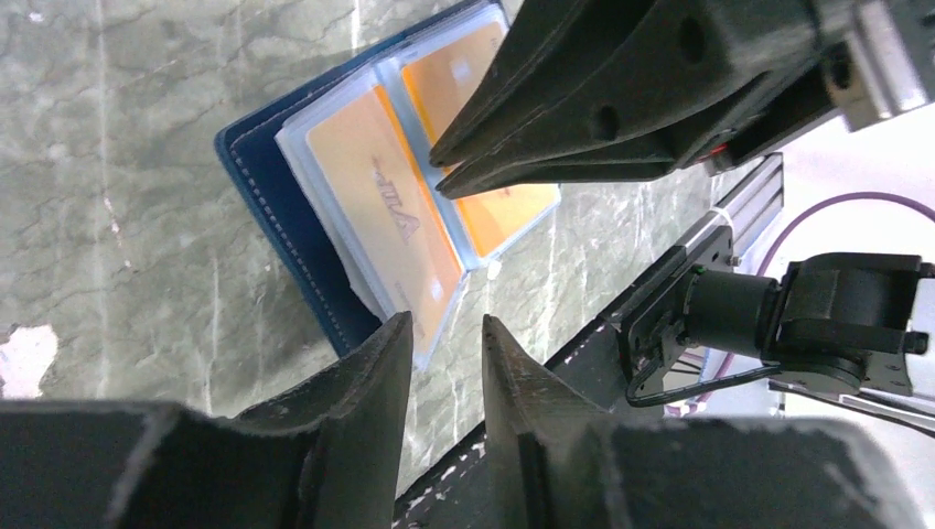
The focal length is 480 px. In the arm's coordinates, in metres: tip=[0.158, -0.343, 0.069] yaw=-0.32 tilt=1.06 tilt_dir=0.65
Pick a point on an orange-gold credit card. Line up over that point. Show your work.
Orange-gold credit card: at (358, 143)
Spot straight below the gripper: (352, 302)
Offset right in the picture: about -0.013 m
Offset up in the picture: about 0.058 m
Picture right, in the arm's axes = (cos(yaw), sin(yaw)) = (cos(-0.32), sin(-0.32)) = (0.949, -0.315)
Picture up, in the arm's axes = (-sin(yaw), cos(yaw)) = (0.315, 0.949)
Move = offset right * picture right + offset up * picture up = -0.013 * (0.949, -0.315) + 0.058 * (0.315, 0.949) = (0.006, 0.059) m
New position = tip + move = (0.158, -0.343) + (0.006, 0.059) = (0.164, -0.284) m
Length of the move = sqrt(0.006^2 + 0.059^2) = 0.059 m
Lined up already (within 0.02 m)? 0.059 >= 0.02, so no
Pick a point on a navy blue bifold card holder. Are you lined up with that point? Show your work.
Navy blue bifold card holder: at (245, 142)
Spot straight below the gripper: (352, 302)
Offset right in the picture: about -0.048 m
Offset up in the picture: about 0.054 m
Picture right, in the arm's axes = (cos(yaw), sin(yaw)) = (cos(-0.32), sin(-0.32)) = (0.949, -0.315)
Picture up, in the arm's axes = (-sin(yaw), cos(yaw)) = (0.315, 0.949)
Move = offset right * picture right + offset up * picture up = -0.048 * (0.949, -0.315) + 0.054 * (0.315, 0.949) = (-0.029, 0.066) m
New position = tip + move = (0.158, -0.343) + (-0.029, 0.066) = (0.129, -0.277) m
Length of the move = sqrt((-0.029)^2 + 0.066^2) = 0.072 m
Lined up (within 0.02 m)? 0.072 >= 0.02, so no
